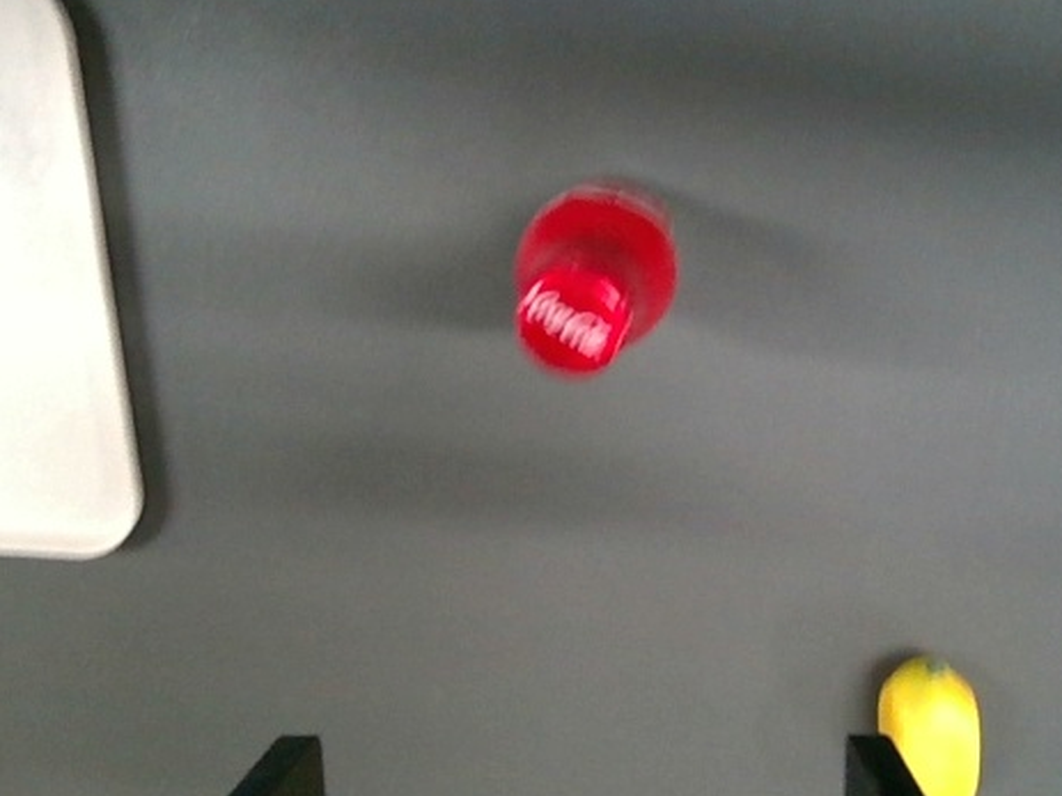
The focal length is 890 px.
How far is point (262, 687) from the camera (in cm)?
46.5
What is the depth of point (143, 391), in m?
0.41
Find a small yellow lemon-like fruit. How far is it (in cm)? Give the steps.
Pixel: (927, 700)
Opposite edges: (898, 667), (977, 786)
Size in pixels = √((977 - 898)² + (786 - 667)²) = 143 px
Actual size ≈ 6.6 cm
Distance from the camera = focal length · actual size / size in pixels = 890 · 6.6 / 143 = 41.1 cm
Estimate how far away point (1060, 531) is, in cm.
42.0
